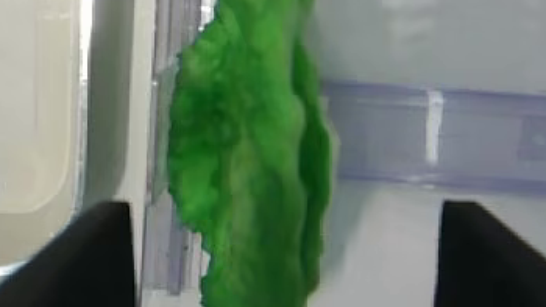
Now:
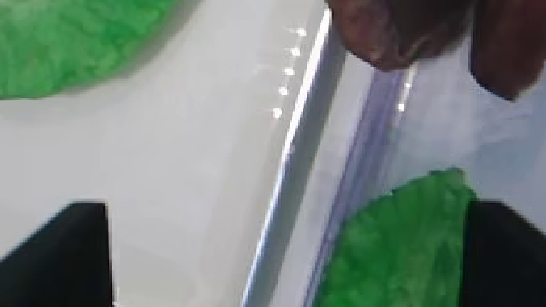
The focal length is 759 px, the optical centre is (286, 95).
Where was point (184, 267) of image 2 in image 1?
[18, 148]
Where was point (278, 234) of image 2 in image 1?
[112, 87]
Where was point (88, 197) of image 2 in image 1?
out of view
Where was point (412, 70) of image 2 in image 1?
out of view
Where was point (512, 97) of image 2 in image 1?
out of view
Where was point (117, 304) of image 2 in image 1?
out of view
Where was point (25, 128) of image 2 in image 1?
out of view
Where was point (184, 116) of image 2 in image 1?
out of view
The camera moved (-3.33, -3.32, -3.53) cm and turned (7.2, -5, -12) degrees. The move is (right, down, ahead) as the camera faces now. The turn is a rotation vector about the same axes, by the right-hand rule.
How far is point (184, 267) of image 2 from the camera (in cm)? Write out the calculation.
Same point in image 1: (18, 148)
Lens distortion: small
With the camera's turn undone = (18, 148) rotated by (-7.2, 5, 12) degrees = (72, 192)
Disparity in x = 72 − 184 = -112 px
Pixels from centre = 72 − 286 = -214 px
Depth = (focal length × move right − pixels from centre × move ahead) ÷ disparity = (759 × (-3.33) − (-214) × (-3.53)) ÷ (-112) = (-2527.47 − 755.42) ÷ (-112) = -3282.89 ÷ (-112) = 29.3 cm
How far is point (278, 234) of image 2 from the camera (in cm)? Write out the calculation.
Same point in image 1: (112, 87)
Lens distortion: small
With the camera's turn undone = (112, 87) rotated by (-7.2, 5, 12) degrees = (175, 153)
Disparity in x = 175 − 278 = -103 px
Pixels from centre = 175 − 286 = -111 px
Depth = (focal length × move right − pixels from centre × move ahead) ÷ disparity = (759 × (-3.33) − (-111) × (-3.53)) ÷ (-103) = (-2527.47 − 391.83) ÷ (-103) = -2919.3 ÷ (-103) = 28.3 cm
